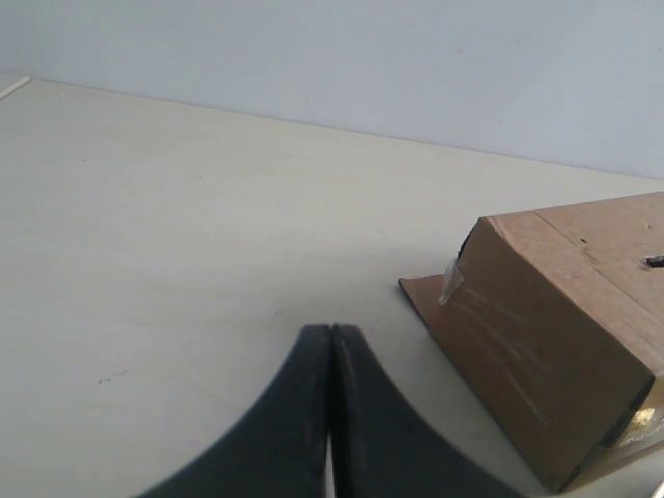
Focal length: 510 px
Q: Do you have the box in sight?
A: Yes.
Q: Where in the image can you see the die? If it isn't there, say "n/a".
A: n/a
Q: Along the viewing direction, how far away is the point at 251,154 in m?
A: Approximately 0.586 m.
